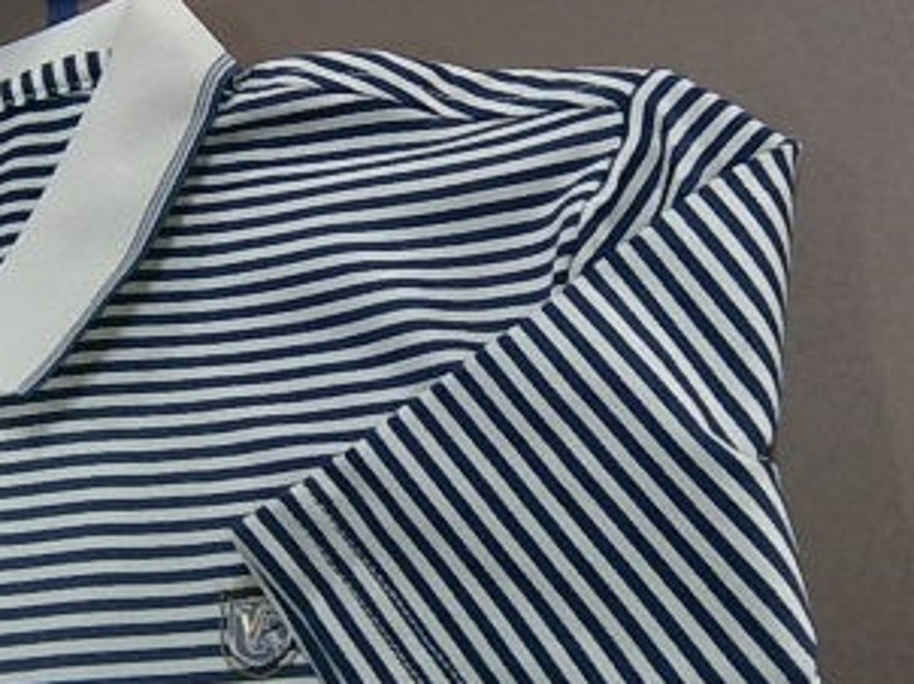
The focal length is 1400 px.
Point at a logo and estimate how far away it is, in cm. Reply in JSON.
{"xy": [255, 637], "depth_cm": 32.0}
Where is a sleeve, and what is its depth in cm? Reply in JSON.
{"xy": [540, 588], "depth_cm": 29.9}
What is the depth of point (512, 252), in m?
0.34
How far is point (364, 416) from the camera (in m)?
0.34
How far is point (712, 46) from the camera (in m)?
0.35
